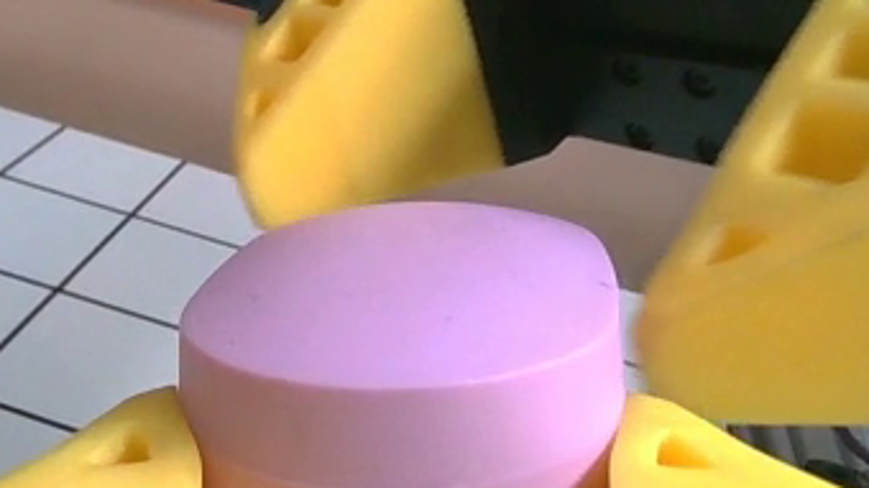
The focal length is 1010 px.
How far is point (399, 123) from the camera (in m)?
0.180
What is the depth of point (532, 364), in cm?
7.5
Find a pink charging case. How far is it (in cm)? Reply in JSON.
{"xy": [407, 366], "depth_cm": 7.5}
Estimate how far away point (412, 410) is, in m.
0.072
